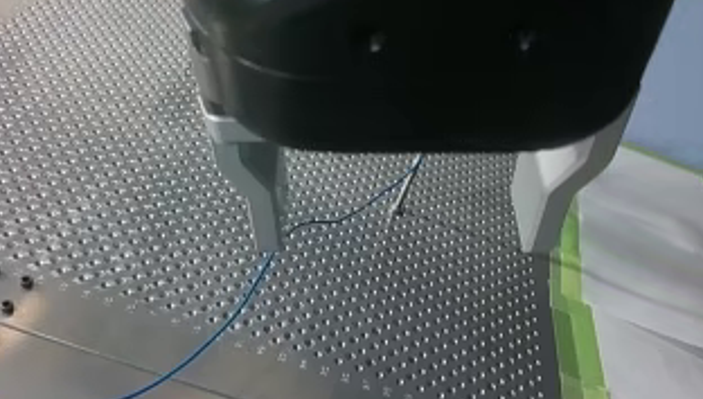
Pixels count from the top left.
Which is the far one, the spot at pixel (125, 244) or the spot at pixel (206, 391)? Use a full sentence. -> Of the spot at pixel (125, 244) and the spot at pixel (206, 391), the more remote from the camera is the spot at pixel (125, 244).
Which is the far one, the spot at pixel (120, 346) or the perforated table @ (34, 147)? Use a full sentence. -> Of the spot at pixel (120, 346) and the perforated table @ (34, 147), the more remote from the camera is the perforated table @ (34, 147).
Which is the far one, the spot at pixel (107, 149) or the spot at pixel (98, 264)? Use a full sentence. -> Of the spot at pixel (107, 149) and the spot at pixel (98, 264), the more remote from the camera is the spot at pixel (107, 149).
